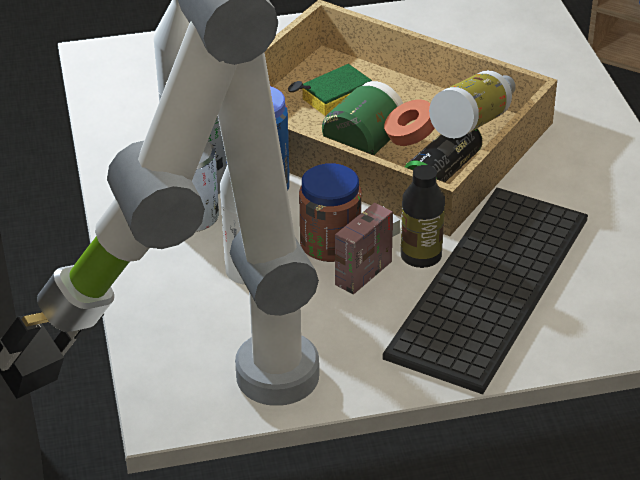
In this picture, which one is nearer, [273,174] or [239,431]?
[273,174]

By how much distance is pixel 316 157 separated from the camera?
2087 mm

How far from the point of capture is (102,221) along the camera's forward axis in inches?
60.42

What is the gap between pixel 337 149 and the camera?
6.743 feet

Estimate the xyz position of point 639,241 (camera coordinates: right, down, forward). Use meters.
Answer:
(0.417, 0.002, 2.017)

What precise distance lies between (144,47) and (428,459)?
1021 mm

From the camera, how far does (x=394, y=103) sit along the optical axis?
2133mm

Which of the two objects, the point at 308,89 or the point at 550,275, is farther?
the point at 308,89

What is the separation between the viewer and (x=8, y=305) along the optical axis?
2.511m

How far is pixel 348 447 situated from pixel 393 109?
101.1cm

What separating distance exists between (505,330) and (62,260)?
1.710 metres

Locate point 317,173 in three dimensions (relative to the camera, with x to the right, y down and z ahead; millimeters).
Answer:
(-3, -84, 1958)

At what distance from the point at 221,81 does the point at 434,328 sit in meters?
0.522

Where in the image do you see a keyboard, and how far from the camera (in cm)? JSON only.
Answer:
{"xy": [486, 290], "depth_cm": 192.2}

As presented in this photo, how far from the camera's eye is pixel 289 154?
2.114 meters

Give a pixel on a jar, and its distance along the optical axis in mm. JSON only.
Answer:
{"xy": [326, 207], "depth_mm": 1931}

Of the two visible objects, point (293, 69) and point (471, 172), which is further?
point (293, 69)

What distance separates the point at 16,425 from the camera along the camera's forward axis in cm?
220.7

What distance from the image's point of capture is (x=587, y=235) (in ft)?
6.652
